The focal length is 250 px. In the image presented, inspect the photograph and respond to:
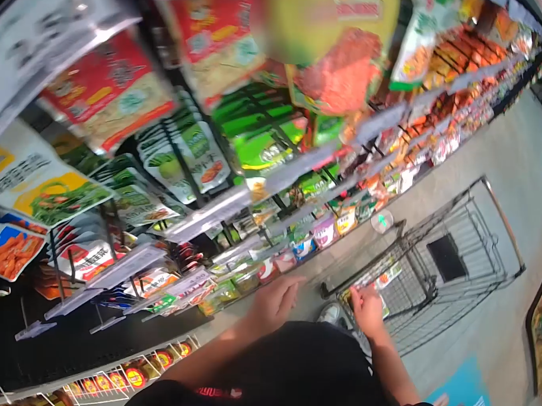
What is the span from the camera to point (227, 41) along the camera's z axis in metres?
0.165

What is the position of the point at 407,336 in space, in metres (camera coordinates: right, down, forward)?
(0.567, 0.533, 0.779)

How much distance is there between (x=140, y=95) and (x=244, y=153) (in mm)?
175

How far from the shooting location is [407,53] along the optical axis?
0.206 m

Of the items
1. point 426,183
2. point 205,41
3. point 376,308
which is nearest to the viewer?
point 205,41

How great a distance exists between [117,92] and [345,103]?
23.8 cm

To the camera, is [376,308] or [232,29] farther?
[376,308]

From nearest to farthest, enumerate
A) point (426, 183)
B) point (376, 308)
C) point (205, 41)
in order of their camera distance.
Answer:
1. point (205, 41)
2. point (376, 308)
3. point (426, 183)

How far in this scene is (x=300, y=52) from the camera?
209 mm

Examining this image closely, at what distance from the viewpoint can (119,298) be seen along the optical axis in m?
0.485

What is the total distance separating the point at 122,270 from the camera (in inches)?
9.10

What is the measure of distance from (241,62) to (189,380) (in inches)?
19.28

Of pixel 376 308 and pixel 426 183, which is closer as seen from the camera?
pixel 376 308

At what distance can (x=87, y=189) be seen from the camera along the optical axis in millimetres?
183

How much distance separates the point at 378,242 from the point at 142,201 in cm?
155.6

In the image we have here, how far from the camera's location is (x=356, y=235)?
1.521m

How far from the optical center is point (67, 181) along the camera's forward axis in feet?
0.528

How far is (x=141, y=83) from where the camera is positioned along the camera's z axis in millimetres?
163

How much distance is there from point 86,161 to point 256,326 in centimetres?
36.7

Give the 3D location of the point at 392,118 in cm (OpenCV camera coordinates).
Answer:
(16.8, -11.9, 29.5)

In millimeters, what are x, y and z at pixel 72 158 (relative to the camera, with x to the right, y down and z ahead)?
(-212, -53, 196)

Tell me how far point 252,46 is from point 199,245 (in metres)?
0.777
